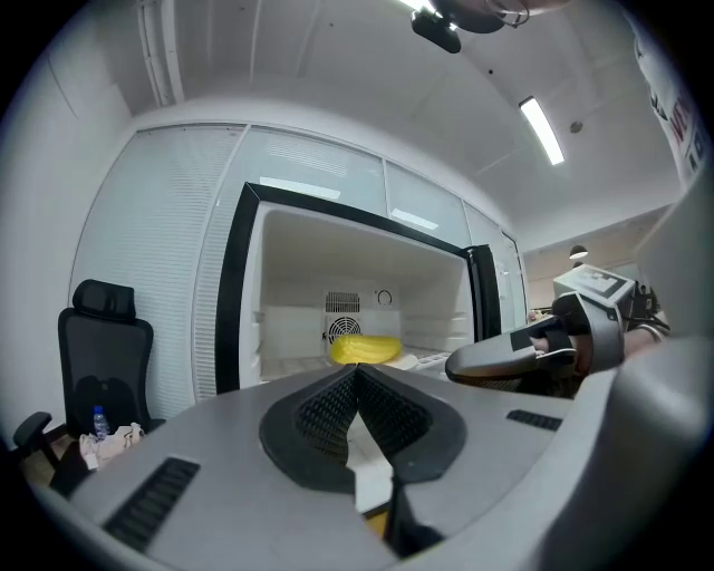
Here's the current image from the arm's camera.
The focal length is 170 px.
Query: What's the range from the camera to point column 357, row 438? Roughly is fine. Write numbers in words.
Result: twenty-nine centimetres
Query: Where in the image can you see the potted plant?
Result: not in the image
Query: How do the corn and point column 232, row 312 compare, which is closer to the camera?
Result: point column 232, row 312
Query: I want to know how far point column 225, row 378 is from the camera. Roughly is fine. Write numbers in words.
Result: ten centimetres
